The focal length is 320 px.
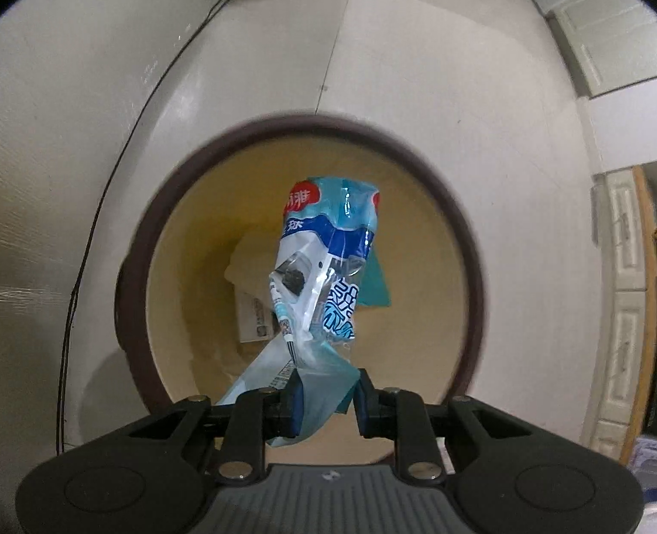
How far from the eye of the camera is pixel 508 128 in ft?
2.32

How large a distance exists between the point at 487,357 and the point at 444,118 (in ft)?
1.68

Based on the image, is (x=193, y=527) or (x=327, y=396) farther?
(x=327, y=396)

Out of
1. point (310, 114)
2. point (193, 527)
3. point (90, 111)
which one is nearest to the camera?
point (193, 527)

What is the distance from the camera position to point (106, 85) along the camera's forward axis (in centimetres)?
22.1

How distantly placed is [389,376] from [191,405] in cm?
21.4

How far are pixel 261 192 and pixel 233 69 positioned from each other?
33.1 centimetres

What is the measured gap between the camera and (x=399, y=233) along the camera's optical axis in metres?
0.27

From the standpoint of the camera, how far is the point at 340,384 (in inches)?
4.67

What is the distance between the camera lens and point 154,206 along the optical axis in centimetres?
14.3

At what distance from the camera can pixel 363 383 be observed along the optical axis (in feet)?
0.38

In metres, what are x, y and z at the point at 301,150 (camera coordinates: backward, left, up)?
(-0.206, 0.018, 0.079)

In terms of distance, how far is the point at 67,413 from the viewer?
288 mm

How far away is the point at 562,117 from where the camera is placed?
91.8 cm

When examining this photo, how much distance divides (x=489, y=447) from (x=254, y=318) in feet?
1.01

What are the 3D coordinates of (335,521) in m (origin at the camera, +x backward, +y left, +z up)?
(-0.043, -0.001, -0.044)

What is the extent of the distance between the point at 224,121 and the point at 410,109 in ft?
1.17

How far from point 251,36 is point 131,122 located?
275 mm

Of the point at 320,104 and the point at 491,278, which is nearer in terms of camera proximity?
the point at 320,104

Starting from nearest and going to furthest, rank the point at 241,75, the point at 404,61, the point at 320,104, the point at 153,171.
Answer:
the point at 153,171
the point at 241,75
the point at 320,104
the point at 404,61

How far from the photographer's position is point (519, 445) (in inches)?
2.30

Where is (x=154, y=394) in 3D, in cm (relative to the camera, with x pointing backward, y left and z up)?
(-13.7, 9.0, -6.3)
